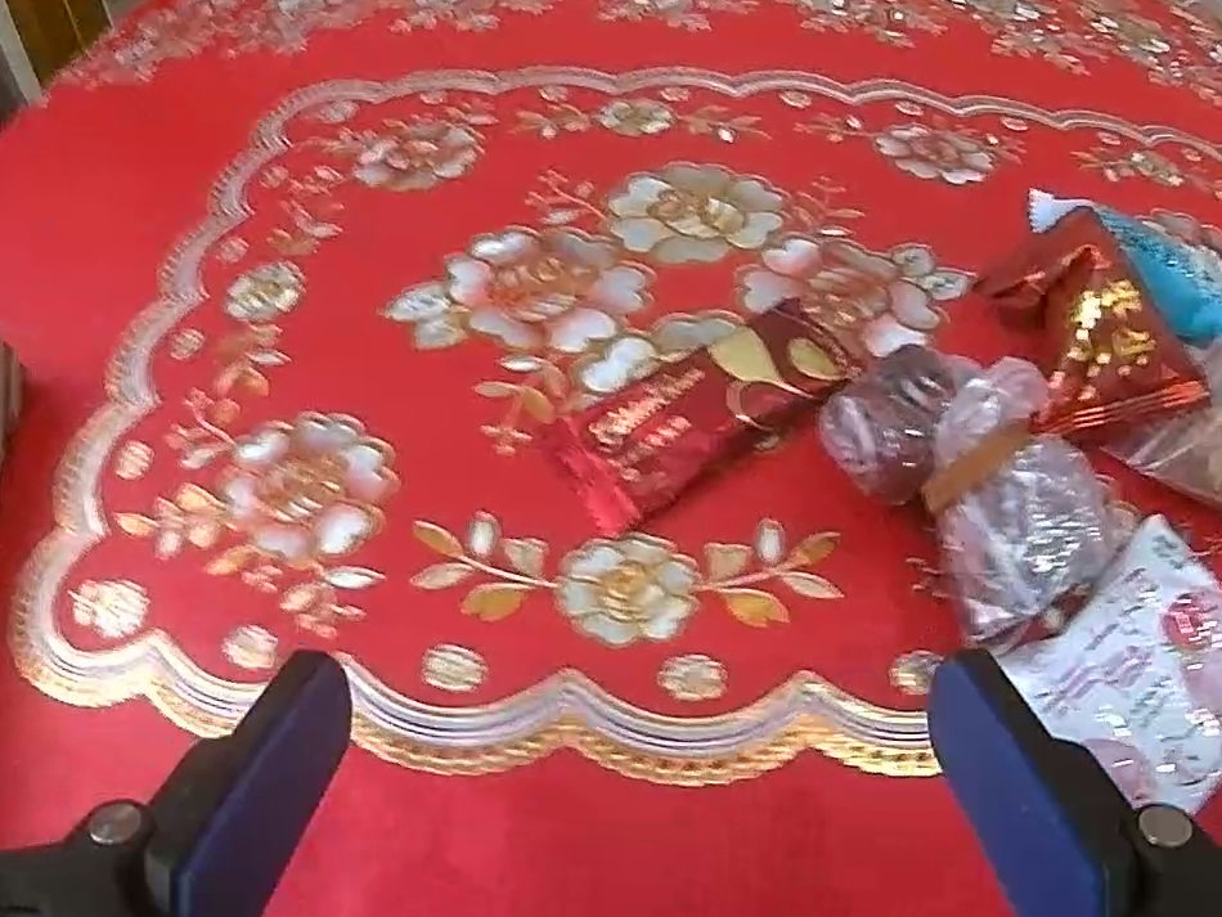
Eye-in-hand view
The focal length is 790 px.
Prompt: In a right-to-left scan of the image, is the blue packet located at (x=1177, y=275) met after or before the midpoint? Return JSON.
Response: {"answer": "before"}

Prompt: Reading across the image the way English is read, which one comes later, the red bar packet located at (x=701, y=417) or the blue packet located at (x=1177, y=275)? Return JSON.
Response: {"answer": "the blue packet"}

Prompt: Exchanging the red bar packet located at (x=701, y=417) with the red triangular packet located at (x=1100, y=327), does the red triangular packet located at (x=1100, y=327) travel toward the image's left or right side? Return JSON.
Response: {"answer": "left"}

